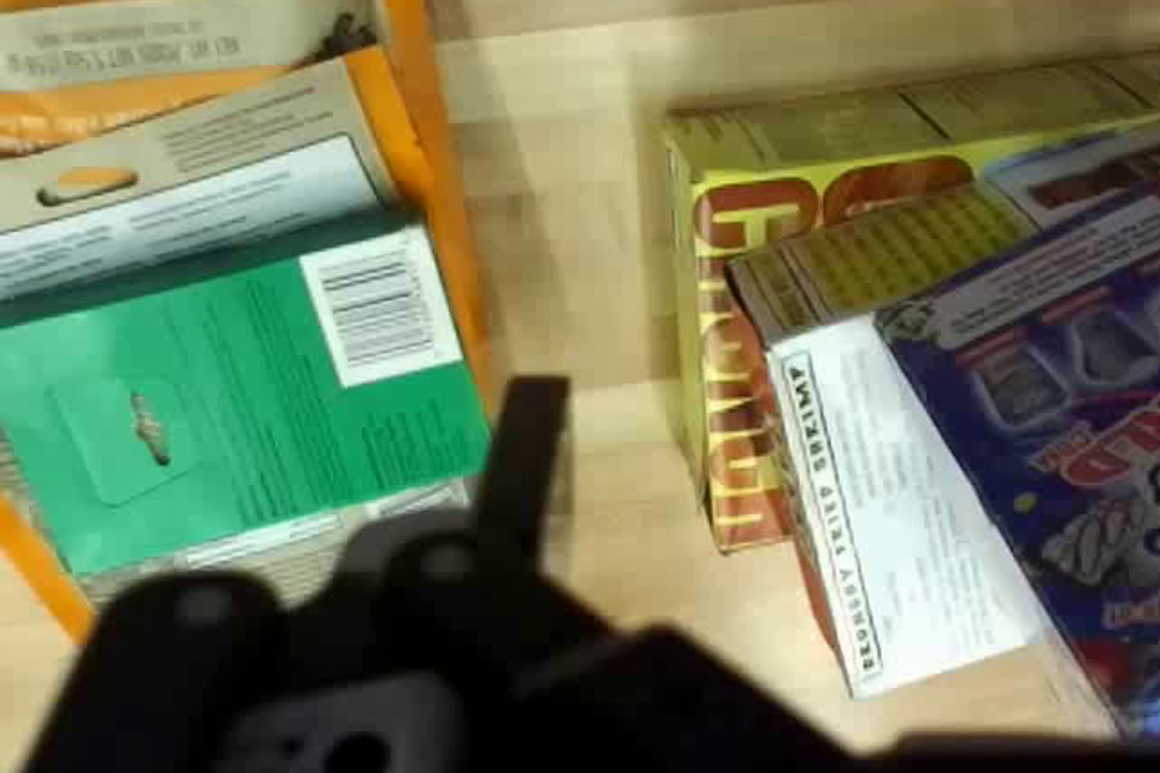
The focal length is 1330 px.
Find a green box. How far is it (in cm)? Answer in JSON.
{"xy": [232, 393], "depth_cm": 37.8}
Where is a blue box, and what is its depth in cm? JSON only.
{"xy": [1117, 357], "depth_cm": 32.3}
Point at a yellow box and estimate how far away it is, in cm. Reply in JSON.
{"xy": [779, 167], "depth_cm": 39.6}
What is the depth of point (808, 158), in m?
0.402
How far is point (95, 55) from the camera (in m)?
0.341
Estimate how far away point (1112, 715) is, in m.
0.258
